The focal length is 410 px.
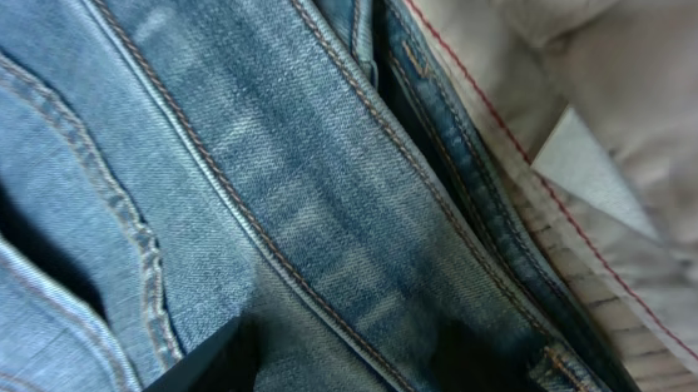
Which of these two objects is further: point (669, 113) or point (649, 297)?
point (649, 297)

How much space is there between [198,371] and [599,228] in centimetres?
9.1

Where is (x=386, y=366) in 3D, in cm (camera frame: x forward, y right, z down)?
(9.5, 0.9, 4.0)

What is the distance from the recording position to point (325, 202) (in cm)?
9.0

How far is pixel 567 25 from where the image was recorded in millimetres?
61

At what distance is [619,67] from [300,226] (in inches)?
2.60

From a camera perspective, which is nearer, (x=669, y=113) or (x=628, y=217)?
(x=669, y=113)

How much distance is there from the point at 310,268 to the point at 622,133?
6.7cm

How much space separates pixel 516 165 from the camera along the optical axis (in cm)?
10.2

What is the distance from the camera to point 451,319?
93 mm

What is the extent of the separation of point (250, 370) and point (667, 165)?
3.62 inches

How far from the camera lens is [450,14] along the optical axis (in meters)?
0.091

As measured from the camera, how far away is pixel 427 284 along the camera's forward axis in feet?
0.302

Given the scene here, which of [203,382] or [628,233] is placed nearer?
[203,382]

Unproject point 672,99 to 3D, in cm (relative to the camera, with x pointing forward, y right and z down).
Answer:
(6.4, 5.1, -1.5)

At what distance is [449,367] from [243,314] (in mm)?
49

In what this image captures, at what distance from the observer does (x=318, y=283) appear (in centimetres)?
9.3

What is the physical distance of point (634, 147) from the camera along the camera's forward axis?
7.1 centimetres

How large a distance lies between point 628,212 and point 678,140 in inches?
1.01

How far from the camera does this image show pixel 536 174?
0.329 feet

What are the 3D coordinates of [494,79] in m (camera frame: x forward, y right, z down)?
(0.097, 0.035, -0.028)
